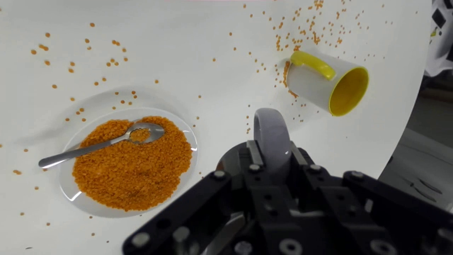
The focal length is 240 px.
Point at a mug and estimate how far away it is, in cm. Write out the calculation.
Position in the image: (327, 80)
Endpoints: (289, 68), (362, 96)
Size in the image = √((362 - 289)² + (96 - 68)²) = 78 px
Physical size ≈ 12.3 cm
Distance = focal length · physical size / size in the image = 240 · 12.3 / 78 = 37.8 cm
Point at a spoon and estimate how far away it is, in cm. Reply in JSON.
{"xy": [52, 160], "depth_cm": 27.8}
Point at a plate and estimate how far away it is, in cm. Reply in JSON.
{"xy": [132, 114], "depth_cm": 31.3}
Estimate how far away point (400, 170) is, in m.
2.090
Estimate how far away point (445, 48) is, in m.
1.535
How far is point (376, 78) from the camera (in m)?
0.547
